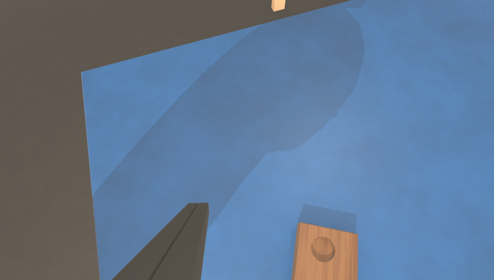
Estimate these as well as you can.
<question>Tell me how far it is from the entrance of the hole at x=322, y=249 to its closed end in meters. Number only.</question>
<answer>0.004</answer>
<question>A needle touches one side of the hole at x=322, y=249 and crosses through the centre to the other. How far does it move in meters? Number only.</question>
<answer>0.018</answer>
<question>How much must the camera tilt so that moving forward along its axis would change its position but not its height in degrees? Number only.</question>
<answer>65</answer>
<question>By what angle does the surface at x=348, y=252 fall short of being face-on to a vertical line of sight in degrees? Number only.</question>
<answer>0</answer>
